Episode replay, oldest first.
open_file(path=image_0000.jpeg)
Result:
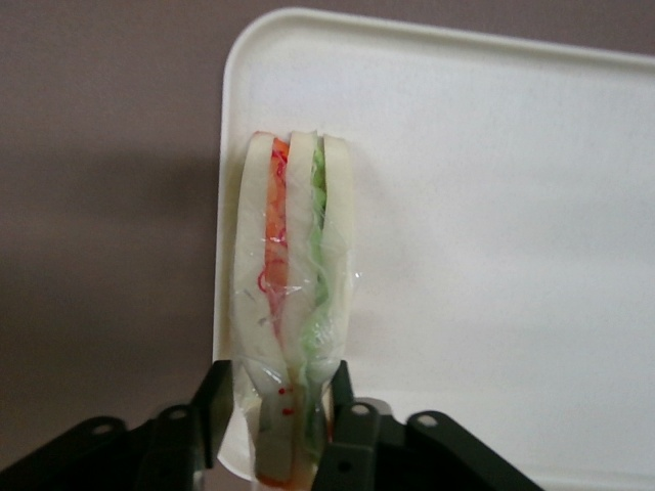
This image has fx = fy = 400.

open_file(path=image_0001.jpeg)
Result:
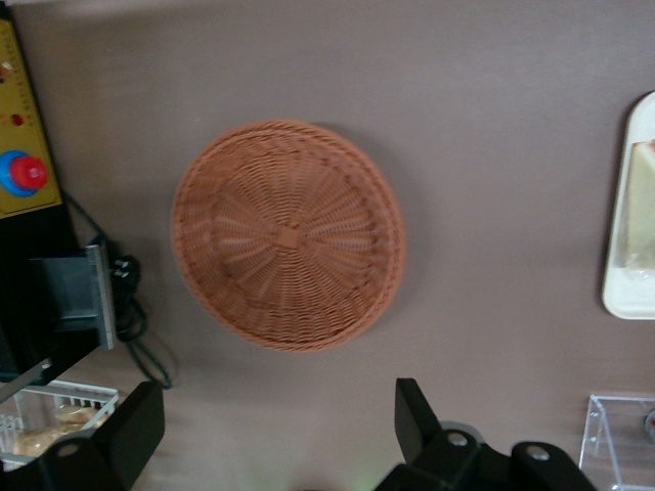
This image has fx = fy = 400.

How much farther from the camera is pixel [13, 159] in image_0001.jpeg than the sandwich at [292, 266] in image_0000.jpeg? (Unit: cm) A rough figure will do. 35 centimetres.
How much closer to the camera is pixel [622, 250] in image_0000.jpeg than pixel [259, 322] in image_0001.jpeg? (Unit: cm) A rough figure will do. 32 centimetres.
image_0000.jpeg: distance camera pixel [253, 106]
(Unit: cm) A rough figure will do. 20 centimetres.
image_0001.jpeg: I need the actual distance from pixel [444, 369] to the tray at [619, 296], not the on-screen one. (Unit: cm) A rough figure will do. 24 centimetres.
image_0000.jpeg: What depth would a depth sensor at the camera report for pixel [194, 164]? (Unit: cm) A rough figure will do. 21 centimetres.
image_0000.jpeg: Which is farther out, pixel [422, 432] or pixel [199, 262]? Pixel [199, 262].
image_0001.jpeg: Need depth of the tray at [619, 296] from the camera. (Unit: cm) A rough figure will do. 49 centimetres.
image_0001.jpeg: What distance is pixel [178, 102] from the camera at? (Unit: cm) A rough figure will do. 51 centimetres.
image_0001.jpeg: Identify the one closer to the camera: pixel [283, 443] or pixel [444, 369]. Pixel [444, 369].
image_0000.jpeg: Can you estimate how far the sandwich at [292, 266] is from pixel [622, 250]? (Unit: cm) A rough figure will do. 20 centimetres.
